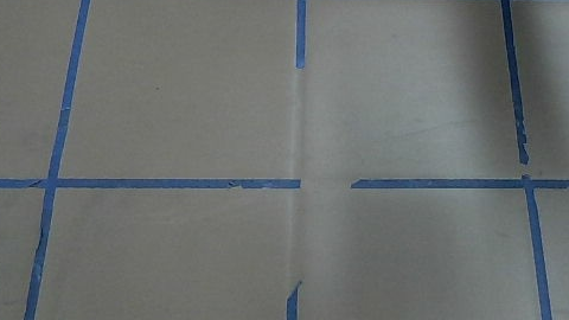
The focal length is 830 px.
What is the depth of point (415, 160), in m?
0.869
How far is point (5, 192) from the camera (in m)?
0.833
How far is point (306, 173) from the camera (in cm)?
85.8
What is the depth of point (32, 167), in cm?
84.7
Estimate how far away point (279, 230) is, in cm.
82.7
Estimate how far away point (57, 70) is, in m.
0.907
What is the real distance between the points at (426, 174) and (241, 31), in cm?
26.8
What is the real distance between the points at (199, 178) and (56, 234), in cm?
14.8
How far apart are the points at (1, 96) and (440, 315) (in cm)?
51.6
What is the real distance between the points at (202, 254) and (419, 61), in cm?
31.6
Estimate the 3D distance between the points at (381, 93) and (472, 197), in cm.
15.2
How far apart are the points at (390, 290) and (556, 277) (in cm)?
16.6
